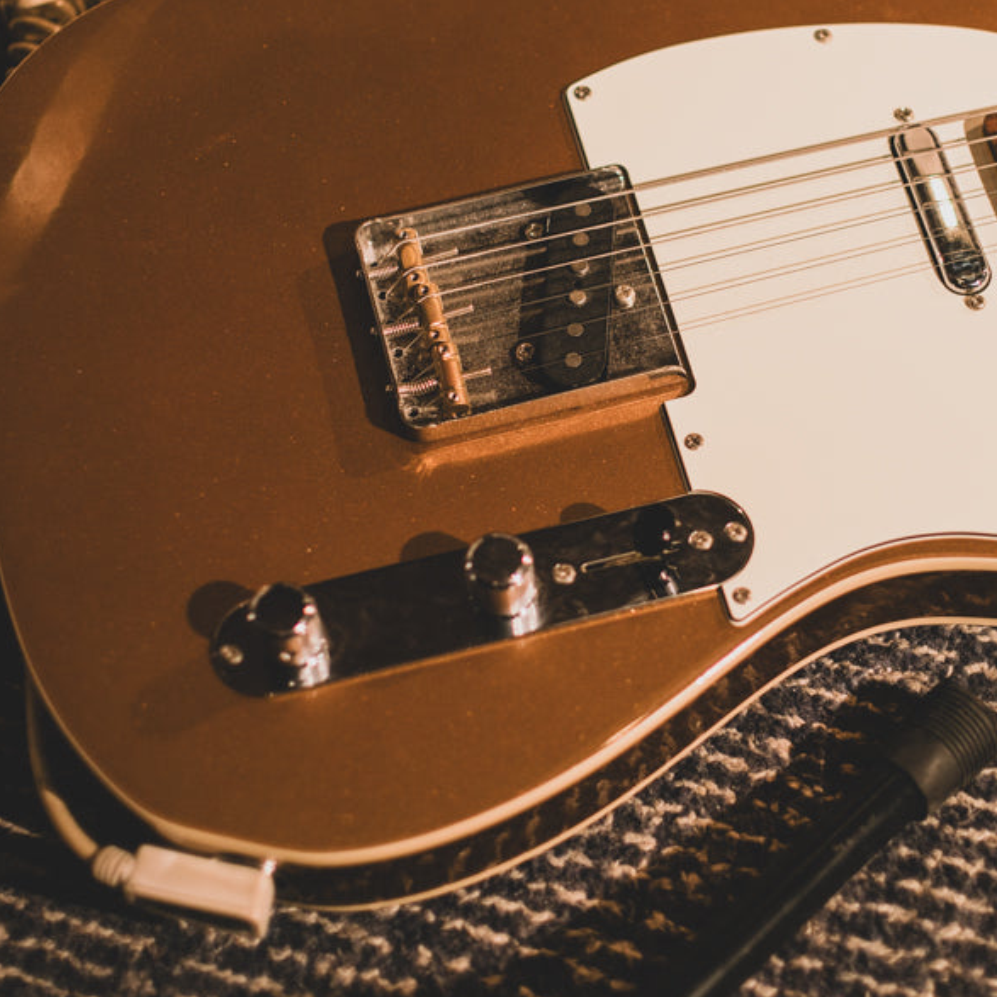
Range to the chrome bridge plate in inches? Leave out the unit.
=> 15.6
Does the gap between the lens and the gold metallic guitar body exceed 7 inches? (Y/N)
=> Y.
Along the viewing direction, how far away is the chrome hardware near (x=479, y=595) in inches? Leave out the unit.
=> 14.2
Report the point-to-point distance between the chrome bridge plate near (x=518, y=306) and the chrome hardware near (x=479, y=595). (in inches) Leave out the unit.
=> 3.2
